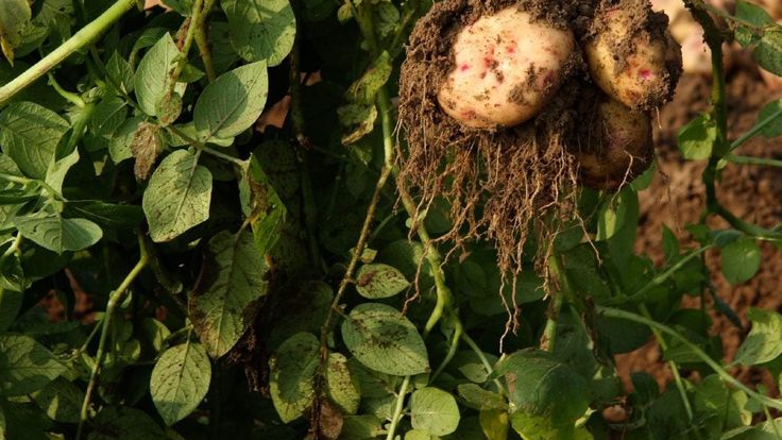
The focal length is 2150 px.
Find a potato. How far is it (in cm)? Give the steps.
Pixel: (504, 70)
Endpoints: (447, 114), (566, 29)
Apparent span = sqrt((566 - 447)**2 + (114 - 29)**2) = 146 px
True span ~ 7.0 cm
Distance = focal length * true span / apparent span = 2150 * 7.0 / 146 = 103.1 cm
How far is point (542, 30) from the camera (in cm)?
102.5
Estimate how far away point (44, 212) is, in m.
1.063
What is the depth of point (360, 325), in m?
1.104
